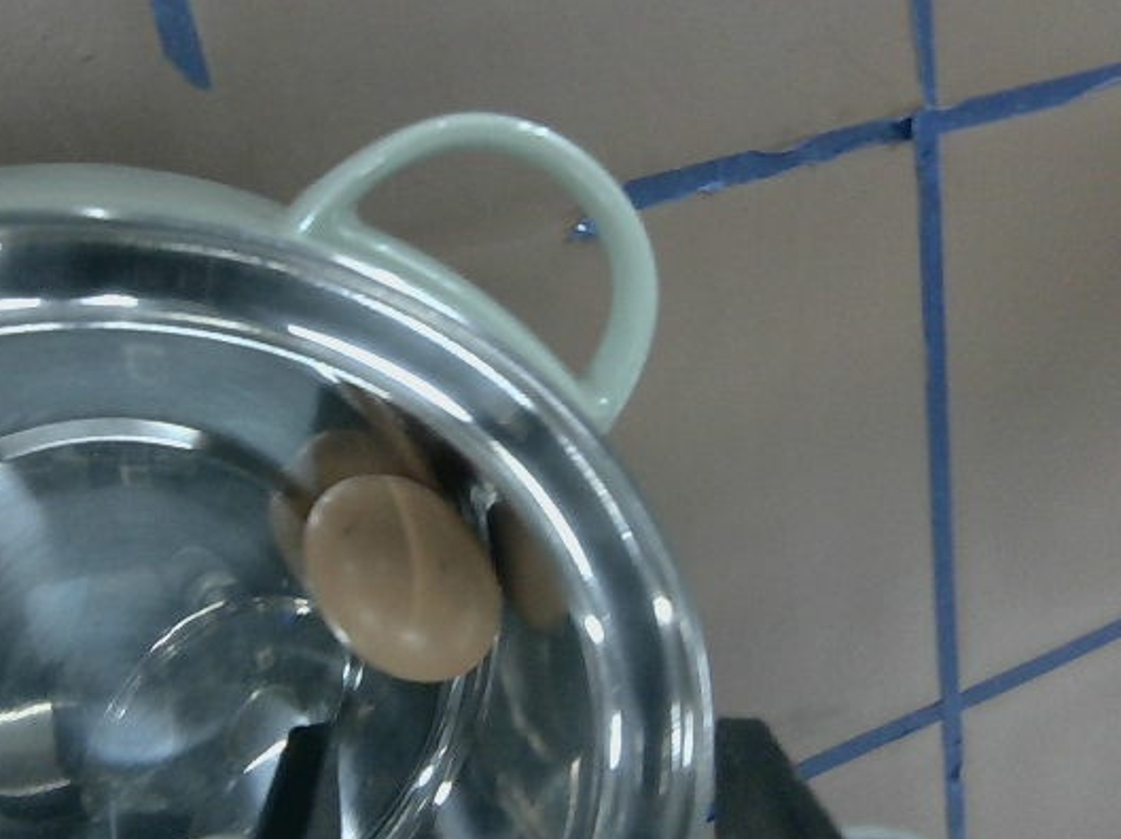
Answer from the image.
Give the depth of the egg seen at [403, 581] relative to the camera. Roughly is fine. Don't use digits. Two hundred forty-four millimetres
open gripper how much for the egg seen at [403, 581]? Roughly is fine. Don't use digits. Forty-four millimetres
